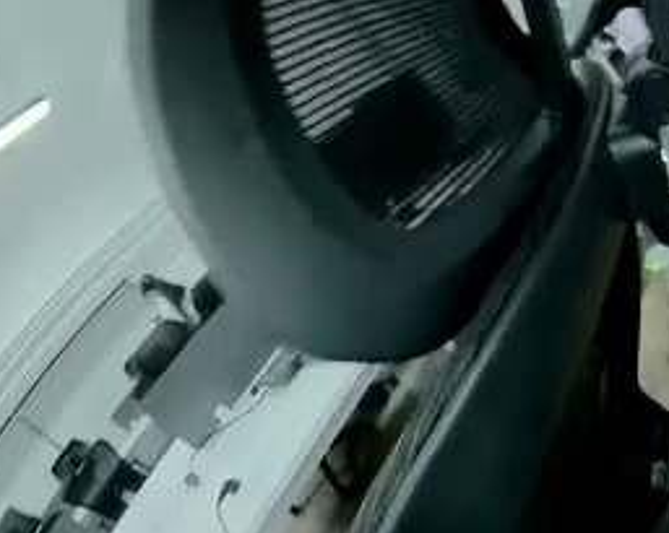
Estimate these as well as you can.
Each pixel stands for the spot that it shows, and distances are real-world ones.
Compute the norm of the vector from the spot at pixel (178, 497) to the spot at pixel (274, 482).
0.54 m
Compute the norm of the vector from the spot at pixel (66, 175) to the spot at pixel (58, 279).
1.03 m
Compute the norm of the vector from the spot at pixel (118, 404) to the spot at pixel (71, 250).
1.60 m
Depth to the spot at pixel (97, 487), please.
2.24 m
Would you say the spot at pixel (274, 482) sits under 0.27 m away from the camera? Return a boolean.
false
For this image, determine the depth of the spot at pixel (178, 497).
1.00 m
What is the distance between the camera and the spot at pixel (58, 279)?
3.55 m
How far is the spot at pixel (71, 250) from me, looking through this camera?
3.69 m
